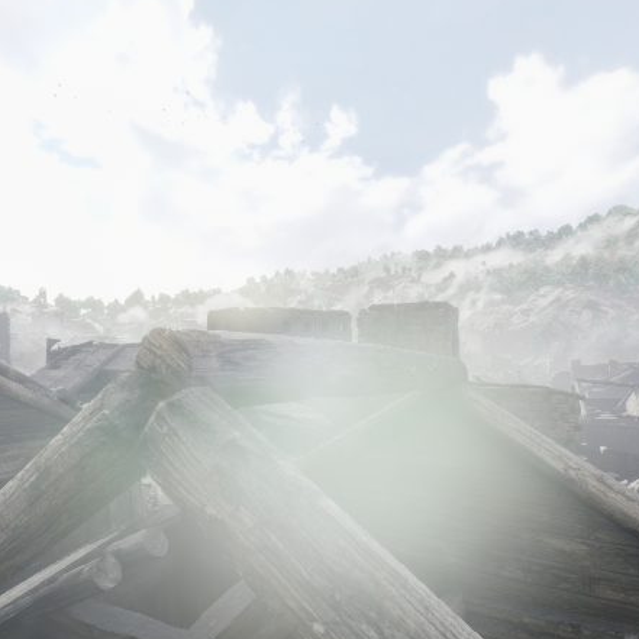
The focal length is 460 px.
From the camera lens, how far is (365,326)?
26546 mm

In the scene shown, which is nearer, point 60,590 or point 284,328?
point 60,590

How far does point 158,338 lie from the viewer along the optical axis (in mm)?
2218

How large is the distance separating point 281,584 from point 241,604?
4.48 metres

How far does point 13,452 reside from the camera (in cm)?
1021

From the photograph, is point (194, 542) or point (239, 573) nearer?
point (239, 573)

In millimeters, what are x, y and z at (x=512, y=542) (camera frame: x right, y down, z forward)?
(2240, 2659, 5634)

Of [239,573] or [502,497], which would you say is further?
[502,497]

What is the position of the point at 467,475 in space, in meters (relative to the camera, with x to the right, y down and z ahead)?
(1.81, 1.98, 5.92)

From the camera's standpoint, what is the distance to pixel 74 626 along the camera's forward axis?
198 inches

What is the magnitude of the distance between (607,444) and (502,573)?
4440 centimetres

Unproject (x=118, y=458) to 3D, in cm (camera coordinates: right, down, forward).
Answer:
(-89, 62, 194)

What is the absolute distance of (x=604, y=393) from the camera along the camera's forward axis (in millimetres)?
62331

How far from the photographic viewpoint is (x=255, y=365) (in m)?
2.49

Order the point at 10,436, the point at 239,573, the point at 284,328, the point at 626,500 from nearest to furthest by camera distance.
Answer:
the point at 239,573, the point at 626,500, the point at 10,436, the point at 284,328

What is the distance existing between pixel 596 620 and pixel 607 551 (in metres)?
0.76

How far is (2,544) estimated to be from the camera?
219 cm

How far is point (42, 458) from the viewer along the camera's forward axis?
2117 mm

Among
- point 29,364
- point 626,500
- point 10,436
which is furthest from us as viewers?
point 29,364

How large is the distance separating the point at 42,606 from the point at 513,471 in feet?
17.3

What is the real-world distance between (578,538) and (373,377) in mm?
3499

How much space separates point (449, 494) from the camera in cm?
598

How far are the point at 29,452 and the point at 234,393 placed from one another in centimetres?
1076
